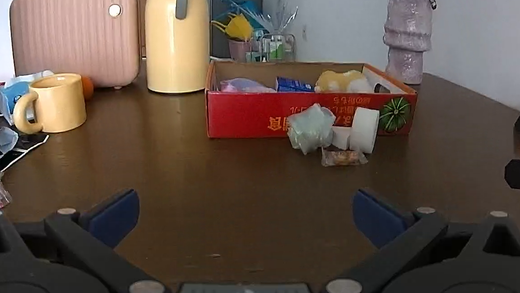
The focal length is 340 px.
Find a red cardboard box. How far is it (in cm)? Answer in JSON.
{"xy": [232, 114], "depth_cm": 47.3}
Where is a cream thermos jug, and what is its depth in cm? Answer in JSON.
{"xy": [177, 8], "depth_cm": 62.2}
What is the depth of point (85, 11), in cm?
63.6
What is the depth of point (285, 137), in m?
0.494
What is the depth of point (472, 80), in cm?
81.9
